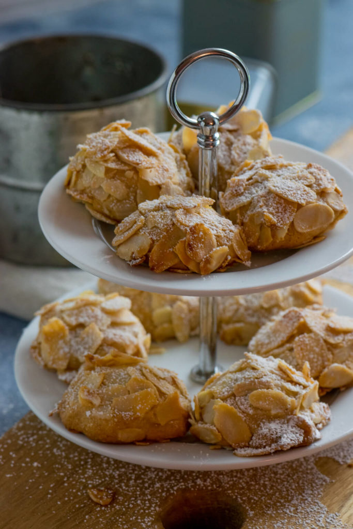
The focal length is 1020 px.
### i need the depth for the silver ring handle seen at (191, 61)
Roughly 48.0cm.

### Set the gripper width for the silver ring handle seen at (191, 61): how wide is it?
About 4.2cm, judging by the image.

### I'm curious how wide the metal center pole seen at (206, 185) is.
0.9cm wide.

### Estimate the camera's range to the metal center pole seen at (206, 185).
It's roughly 52.7cm from the lens.

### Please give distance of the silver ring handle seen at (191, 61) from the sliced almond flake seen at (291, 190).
I get 8.0cm.

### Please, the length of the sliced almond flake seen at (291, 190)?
It's about 2.5cm long.

